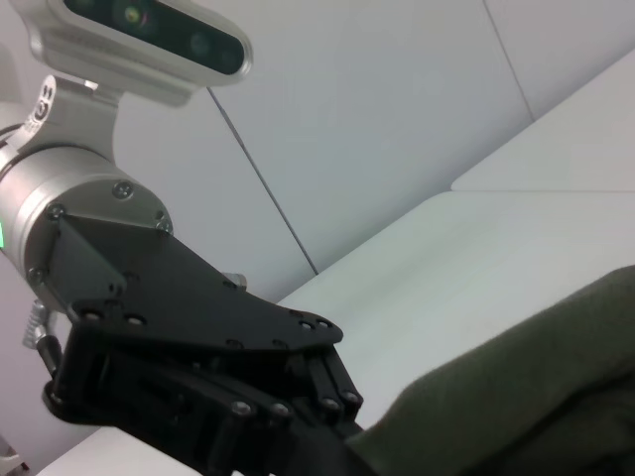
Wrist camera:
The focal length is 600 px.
What's the depth of point 409,37 in this frame, in mm?
approximately 782 mm
Is point 441,32 further back in the scene than point 605,265?
yes
From where this photo was taken, how far away is point 417,198, in mm?
approximately 813 mm
Measure how far point 522,127 and point 417,198 are from each other. Use mm.
approximately 194 mm
farther from camera: point 219,255 or point 522,127?
point 522,127
If I'm looking through this camera, how far away is point 532,59, in mm?
approximately 849 mm
Checking: how far is point 409,37 from point 532,59, in mm?
approximately 194 mm
